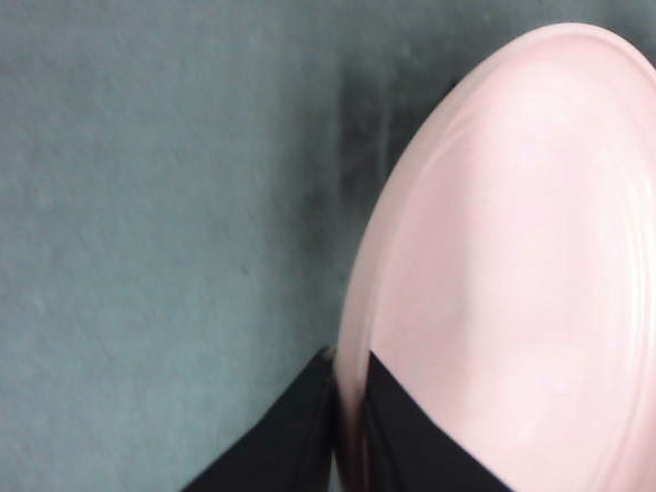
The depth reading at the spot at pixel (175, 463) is 359 mm.
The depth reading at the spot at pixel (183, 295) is 378 mm.
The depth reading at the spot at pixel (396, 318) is 129 mm.
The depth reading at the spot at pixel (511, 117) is 157 mm.
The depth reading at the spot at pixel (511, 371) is 167 mm.
